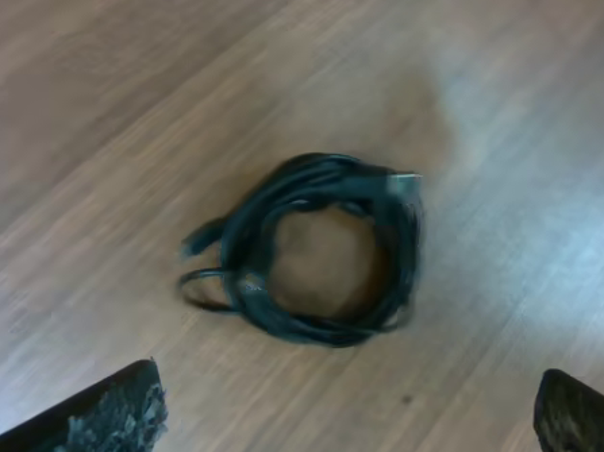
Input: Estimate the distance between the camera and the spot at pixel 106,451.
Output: The camera is 0.081m from the spot at pixel 106,451.
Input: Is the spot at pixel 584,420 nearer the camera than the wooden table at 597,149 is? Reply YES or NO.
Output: YES
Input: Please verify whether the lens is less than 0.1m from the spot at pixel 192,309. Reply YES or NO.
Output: NO
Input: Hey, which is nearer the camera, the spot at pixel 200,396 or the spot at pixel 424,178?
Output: It's the spot at pixel 200,396.
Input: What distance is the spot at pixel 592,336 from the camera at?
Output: Around 0.277m.
